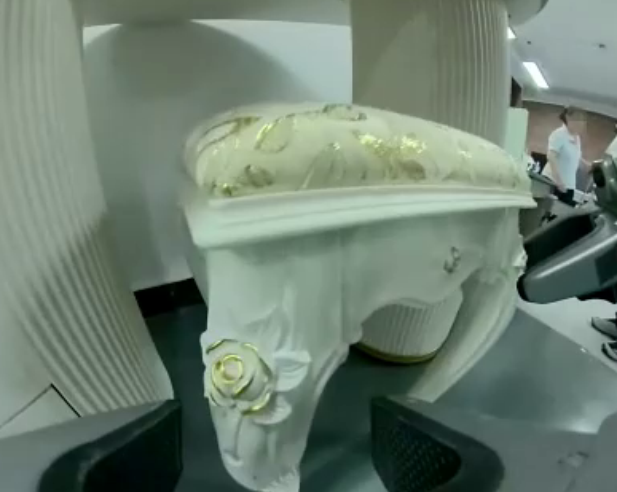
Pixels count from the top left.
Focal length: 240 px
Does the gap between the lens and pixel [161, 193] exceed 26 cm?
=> Yes
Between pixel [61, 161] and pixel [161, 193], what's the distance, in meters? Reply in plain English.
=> The straight-line distance between pixel [61, 161] and pixel [161, 193] is 0.364 m.
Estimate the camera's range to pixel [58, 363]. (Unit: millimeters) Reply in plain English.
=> The camera is separated from pixel [58, 363] by 138 mm.
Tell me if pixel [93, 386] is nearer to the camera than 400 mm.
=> Yes
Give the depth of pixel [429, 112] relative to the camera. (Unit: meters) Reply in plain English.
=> The camera is separated from pixel [429, 112] by 0.309 m.
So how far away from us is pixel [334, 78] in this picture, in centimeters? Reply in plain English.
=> From the viewpoint of this photo, pixel [334, 78] is 67.7 cm away.
